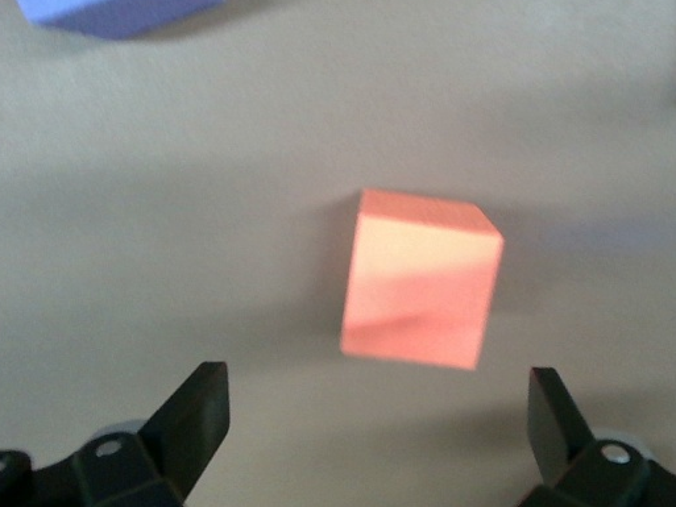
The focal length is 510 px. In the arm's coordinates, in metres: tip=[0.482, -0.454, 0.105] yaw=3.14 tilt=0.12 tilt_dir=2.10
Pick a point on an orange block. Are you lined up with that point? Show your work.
Orange block: pixel (422, 295)
Where the gripper would land: (379, 327)
Gap right in the picture ≈ 0.018 m
Gap up in the picture ≈ 0.013 m
Picture right, in the arm's axes = (cos(yaw), sin(yaw)) = (cos(3.14), sin(3.14)) = (-1.000, 0.002)
Picture up, in the arm's axes = (-sin(yaw), cos(yaw)) = (-0.002, -1.000)
Move = gap right · picture right + gap up · picture up = 0.018 · (-1.000, 0.002) + 0.013 · (-0.002, -1.000) = (-0.018, -0.013) m
Goal = tip + move = (0.482, -0.454) + (-0.018, -0.013) = (0.464, -0.467) m
Distance to move = √((-0.018)² + (-0.013)²) = 0.022 m
Lined up (within 0.02 m)? 0.022 ≥ 0.02, so no
